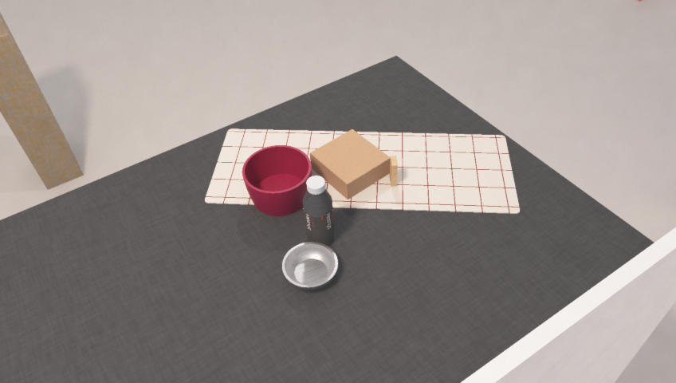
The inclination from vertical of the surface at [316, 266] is 90 deg.
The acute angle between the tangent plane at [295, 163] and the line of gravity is 7 deg.
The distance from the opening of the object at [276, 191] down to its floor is 6.6 centimeters.
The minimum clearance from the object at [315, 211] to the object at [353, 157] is 7.7 centimeters.
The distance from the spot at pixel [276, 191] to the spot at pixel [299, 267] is 14.0 centimeters.
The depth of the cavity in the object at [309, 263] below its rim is 2.2 centimeters.
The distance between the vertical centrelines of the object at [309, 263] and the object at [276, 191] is 19.4 centimeters.
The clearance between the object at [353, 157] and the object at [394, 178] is 0.6 centimeters.
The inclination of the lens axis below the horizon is 46 deg.
